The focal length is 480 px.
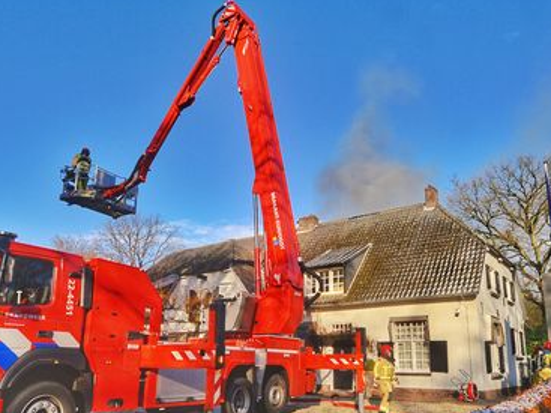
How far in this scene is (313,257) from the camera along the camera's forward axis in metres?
23.6

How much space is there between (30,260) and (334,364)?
6676 mm

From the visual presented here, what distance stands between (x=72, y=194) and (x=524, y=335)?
21.7m

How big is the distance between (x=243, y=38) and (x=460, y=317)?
11550 millimetres

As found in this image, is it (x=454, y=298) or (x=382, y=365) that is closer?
(x=382, y=365)

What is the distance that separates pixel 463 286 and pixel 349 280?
16.6 ft

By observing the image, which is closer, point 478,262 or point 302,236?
point 478,262

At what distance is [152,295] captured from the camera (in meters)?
8.47

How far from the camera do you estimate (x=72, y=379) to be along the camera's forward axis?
6.88m

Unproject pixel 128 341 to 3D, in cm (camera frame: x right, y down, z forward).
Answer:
(-238, 222, 767)

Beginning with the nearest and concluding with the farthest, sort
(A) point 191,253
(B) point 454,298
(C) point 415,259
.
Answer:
(B) point 454,298, (C) point 415,259, (A) point 191,253

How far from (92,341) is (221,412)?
127 inches

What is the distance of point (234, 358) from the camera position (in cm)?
881

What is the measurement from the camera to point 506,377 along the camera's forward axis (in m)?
18.3

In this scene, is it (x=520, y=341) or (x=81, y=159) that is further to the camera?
(x=520, y=341)

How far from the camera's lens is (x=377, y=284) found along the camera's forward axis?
18922 mm

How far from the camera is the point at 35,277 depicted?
6.99m

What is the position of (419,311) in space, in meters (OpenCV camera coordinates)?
(5.35, 3.92, 17.12)

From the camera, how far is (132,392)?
742cm

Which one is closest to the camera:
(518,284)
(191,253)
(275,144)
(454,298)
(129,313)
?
(129,313)

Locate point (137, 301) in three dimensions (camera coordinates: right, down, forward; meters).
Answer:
(-2.35, 1.65, 8.15)

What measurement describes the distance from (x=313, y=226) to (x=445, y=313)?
1189cm

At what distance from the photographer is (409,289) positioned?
1767 cm
